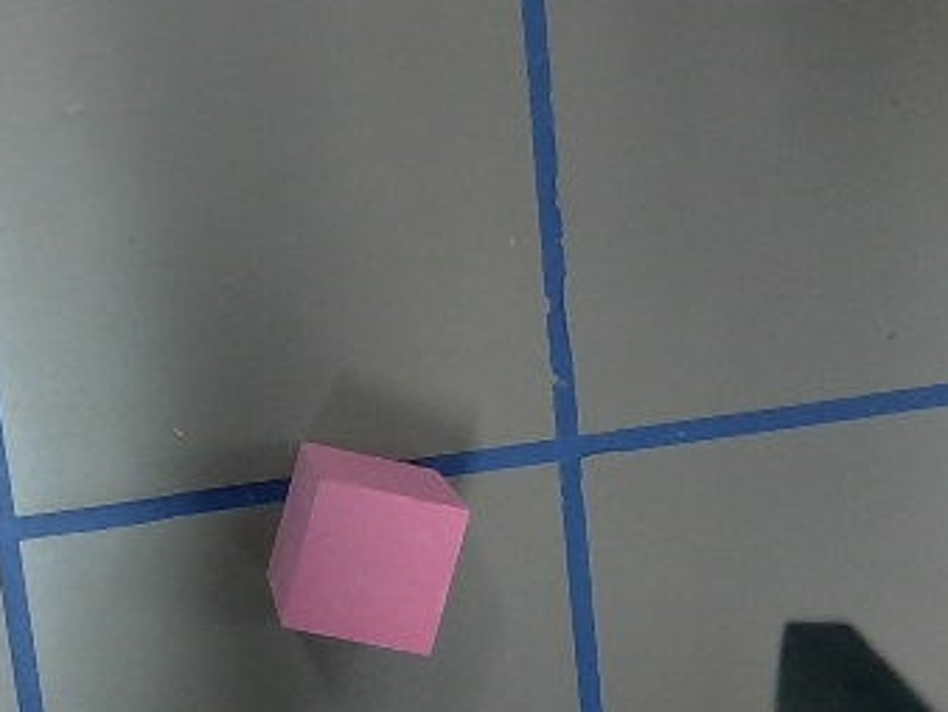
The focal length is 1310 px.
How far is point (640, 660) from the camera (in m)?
0.570
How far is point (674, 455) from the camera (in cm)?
55.8
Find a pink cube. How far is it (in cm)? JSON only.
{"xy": [371, 528], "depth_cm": 48.5}
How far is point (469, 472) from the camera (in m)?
0.549
